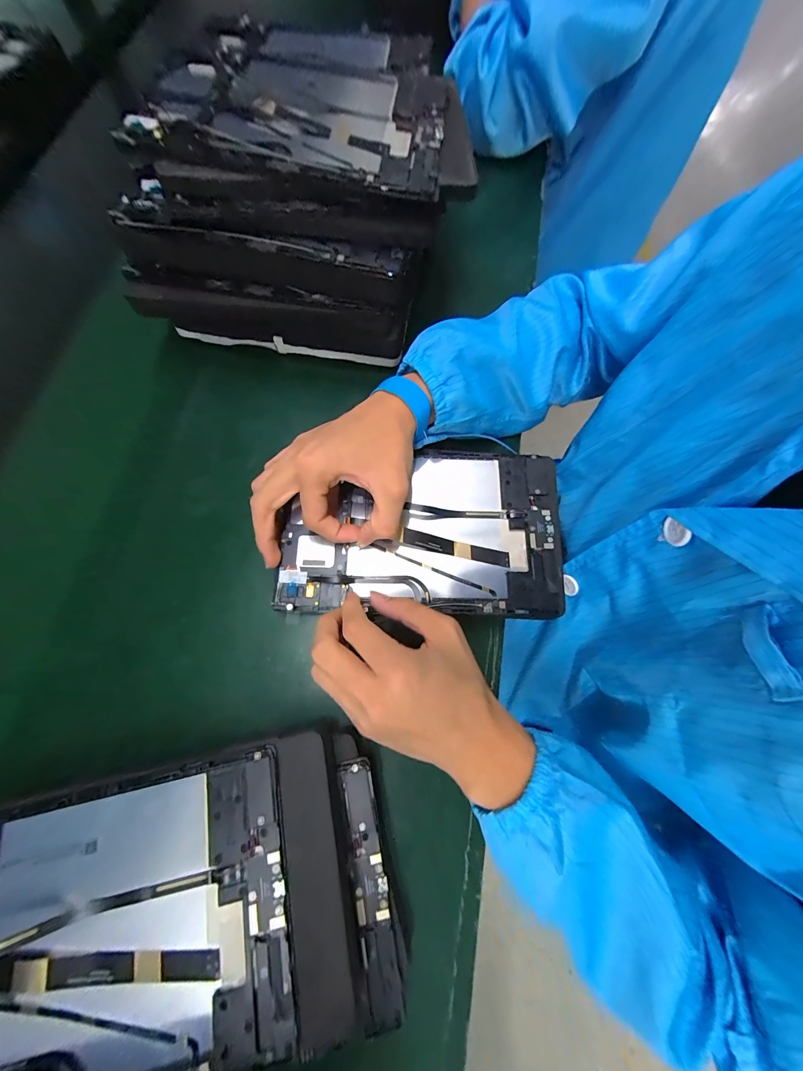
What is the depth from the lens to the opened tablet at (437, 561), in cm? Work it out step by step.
Edges: (278, 529), (561, 536)
Real span across the line of sight ≈ 25.2 cm
Span in the image = √((561 − 278)² + (536 − 529)²) = 283 px
Focal length ≈ 340 px
Depth = focal length × real span ÷ span in the image = 340 × 25.2 ÷ 283 = 30.3 cm
